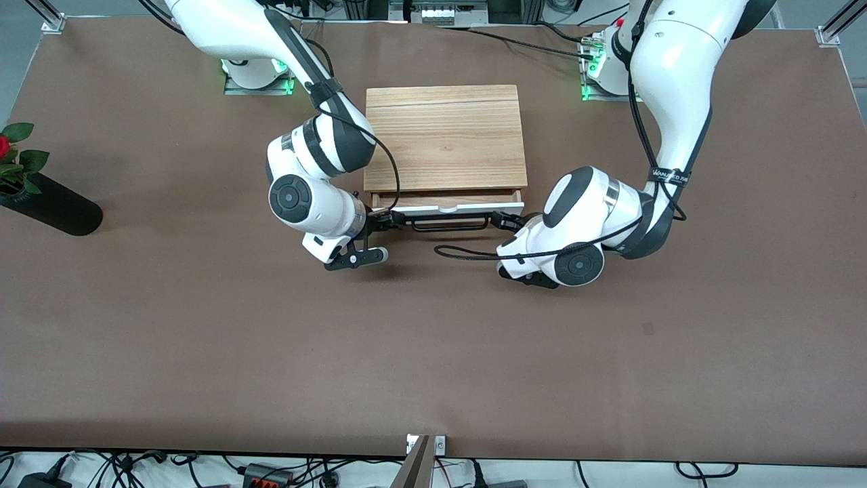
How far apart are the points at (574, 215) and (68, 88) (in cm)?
146.5
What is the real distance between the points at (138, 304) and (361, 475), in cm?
67.3
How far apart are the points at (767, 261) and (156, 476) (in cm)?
151.1
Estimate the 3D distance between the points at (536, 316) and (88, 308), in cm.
108.1
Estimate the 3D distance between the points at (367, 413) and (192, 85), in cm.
104.6
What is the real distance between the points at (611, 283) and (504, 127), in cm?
46.5
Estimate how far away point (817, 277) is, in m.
1.091
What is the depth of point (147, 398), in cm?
100.1
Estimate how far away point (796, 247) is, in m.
1.117
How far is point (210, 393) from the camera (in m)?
1.004
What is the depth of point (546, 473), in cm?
95.6
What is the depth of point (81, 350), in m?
1.033
